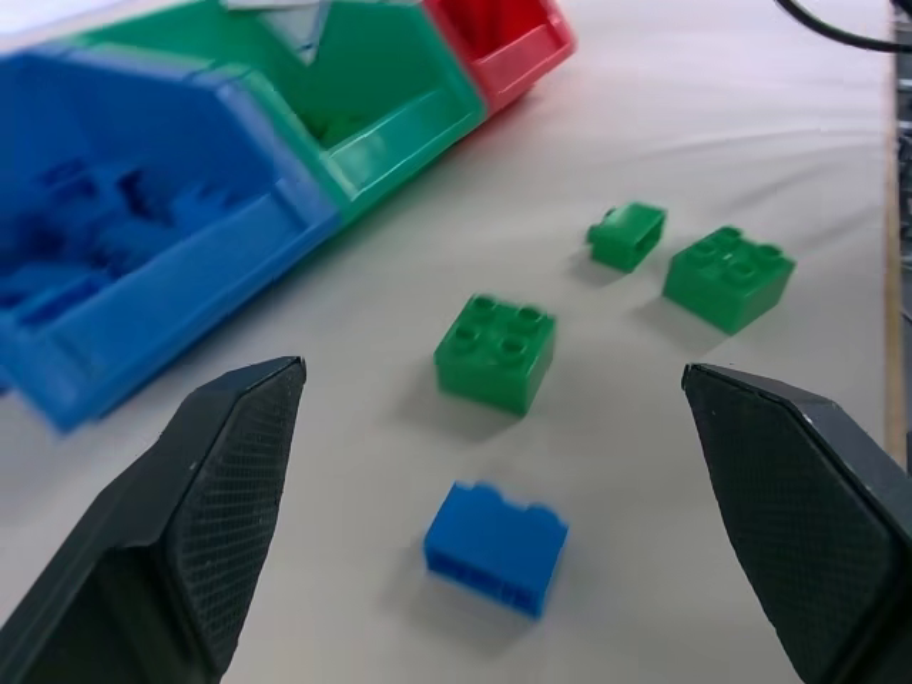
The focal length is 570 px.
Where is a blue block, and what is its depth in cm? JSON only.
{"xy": [489, 545], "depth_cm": 13.5}
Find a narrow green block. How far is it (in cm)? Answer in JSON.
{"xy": [629, 231], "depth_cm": 23.2}
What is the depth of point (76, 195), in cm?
26.1
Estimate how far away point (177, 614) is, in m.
0.060
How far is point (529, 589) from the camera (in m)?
0.127
